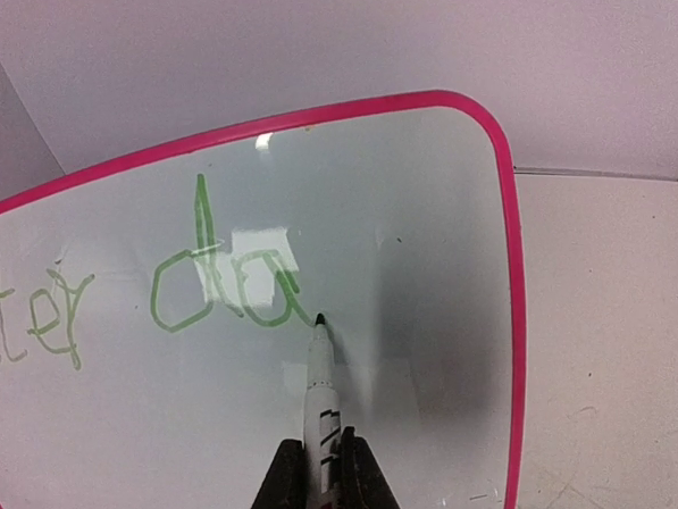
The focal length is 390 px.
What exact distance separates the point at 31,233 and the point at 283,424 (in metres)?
0.137

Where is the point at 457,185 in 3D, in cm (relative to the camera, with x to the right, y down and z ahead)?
(4.1, -2.4, 13.0)

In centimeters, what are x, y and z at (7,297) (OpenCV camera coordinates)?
(-15.8, 2.0, 13.9)

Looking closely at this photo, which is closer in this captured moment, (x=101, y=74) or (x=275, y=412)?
(x=275, y=412)

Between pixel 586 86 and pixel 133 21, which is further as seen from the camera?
pixel 133 21

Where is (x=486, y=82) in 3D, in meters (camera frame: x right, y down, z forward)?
(0.184, -0.212, 0.430)

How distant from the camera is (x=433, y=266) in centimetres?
13.5

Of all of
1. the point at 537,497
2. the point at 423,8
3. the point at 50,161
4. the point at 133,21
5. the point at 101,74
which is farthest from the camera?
the point at 50,161

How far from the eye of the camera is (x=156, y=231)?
0.135 meters

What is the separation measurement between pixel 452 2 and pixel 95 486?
52.6cm

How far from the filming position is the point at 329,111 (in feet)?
0.419

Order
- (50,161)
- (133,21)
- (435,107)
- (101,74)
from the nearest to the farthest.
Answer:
(435,107) < (133,21) < (101,74) < (50,161)

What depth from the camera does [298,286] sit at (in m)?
0.138

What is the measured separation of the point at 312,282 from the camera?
0.138m

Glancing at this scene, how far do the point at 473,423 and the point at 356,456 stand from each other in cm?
8.5

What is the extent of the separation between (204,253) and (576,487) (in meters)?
0.295

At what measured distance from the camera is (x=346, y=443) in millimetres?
86

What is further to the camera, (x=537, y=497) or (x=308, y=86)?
(x=308, y=86)

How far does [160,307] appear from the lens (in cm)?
14.0

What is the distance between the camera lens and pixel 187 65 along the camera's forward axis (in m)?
0.479

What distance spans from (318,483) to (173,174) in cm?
11.2

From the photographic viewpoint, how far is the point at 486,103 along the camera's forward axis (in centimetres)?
45.3

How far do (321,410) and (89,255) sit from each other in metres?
0.111
